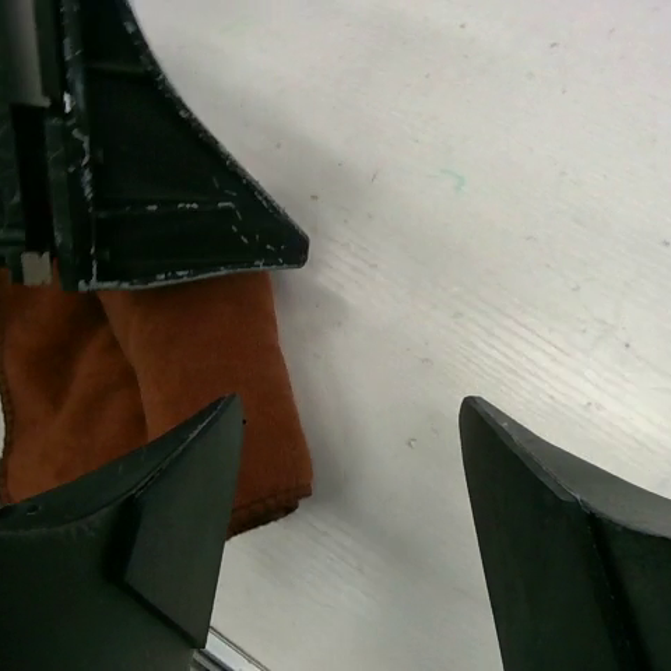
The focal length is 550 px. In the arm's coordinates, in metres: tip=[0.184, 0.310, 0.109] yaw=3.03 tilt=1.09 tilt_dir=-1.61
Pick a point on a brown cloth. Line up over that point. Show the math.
Brown cloth: pixel (99, 371)
Where the gripper would land: (381, 430)
Offset right in the image ≈ -0.121 m
Offset up in the image ≈ 0.025 m
Image right, in the arm's axes = (cos(yaw), sin(yaw)) = (cos(3.03), sin(3.03)) = (-0.994, 0.111)
Image up, in the arm's axes = (-sin(yaw), cos(yaw)) = (-0.111, -0.994)
Move = offset right × image right + offset up × image up = -0.121 × (-0.994, 0.111) + 0.025 × (-0.111, -0.994) = (0.117, -0.038) m
Goal = tip + move = (0.184, 0.310) + (0.117, -0.038) = (0.301, 0.272) m
Length of the move = √(0.117² + (-0.038)²) = 0.123 m
Lined up already (within 0.02 m)? 0.123 ≥ 0.02, so no
